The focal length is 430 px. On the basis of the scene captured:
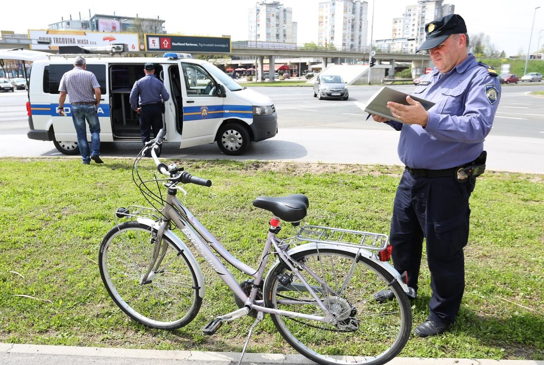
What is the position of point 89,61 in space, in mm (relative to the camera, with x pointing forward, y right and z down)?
(9041, -3800, -2518)

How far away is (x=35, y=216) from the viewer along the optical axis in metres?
5.16

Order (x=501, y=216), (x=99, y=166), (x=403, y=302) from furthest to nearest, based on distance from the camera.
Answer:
(x=99, y=166) → (x=501, y=216) → (x=403, y=302)

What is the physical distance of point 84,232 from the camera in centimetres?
470

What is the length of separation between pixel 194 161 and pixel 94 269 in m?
4.56

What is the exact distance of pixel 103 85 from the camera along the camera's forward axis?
8870 millimetres

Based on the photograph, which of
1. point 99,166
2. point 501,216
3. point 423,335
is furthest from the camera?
point 99,166

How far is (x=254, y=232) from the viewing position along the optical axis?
186 inches

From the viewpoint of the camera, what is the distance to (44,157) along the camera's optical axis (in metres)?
8.73

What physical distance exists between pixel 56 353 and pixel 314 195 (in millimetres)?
3908

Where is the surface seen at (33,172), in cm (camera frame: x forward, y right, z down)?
(730, -405, -17)

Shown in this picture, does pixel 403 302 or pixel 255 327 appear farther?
pixel 255 327

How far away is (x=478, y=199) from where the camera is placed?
19.2 feet

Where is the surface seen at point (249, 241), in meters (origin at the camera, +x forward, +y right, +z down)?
(4.49, -0.23, 0.61)

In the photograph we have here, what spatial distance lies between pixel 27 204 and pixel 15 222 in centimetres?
70

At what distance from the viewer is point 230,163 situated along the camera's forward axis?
26.7 ft

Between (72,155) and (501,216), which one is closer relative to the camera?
(501,216)

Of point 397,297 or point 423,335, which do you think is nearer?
point 397,297

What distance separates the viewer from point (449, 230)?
2833 millimetres

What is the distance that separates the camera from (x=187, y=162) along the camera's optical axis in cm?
824

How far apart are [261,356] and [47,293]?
1.96 meters

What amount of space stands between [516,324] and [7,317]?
378cm

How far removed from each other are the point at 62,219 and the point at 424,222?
13.5 ft
